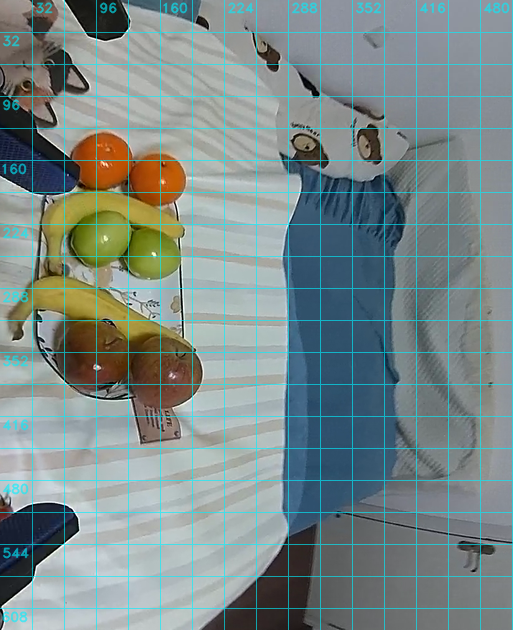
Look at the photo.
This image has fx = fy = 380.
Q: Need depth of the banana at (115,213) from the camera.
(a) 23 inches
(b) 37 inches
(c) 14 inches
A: c
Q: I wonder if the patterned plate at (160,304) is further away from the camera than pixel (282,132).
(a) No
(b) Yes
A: a
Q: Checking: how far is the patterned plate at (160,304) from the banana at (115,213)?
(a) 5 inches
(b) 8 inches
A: a
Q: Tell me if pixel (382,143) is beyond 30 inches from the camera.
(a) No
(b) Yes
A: b
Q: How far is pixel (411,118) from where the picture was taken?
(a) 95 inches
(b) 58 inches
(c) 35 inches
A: b
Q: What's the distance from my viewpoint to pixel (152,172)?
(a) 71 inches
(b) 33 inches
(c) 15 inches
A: c
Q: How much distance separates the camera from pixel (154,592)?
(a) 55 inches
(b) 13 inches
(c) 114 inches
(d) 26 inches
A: b
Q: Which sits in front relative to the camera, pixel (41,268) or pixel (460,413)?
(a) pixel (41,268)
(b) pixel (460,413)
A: a
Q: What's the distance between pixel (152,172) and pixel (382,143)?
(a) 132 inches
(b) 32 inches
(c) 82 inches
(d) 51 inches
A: d
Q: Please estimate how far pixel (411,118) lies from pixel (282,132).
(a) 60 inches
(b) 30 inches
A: b
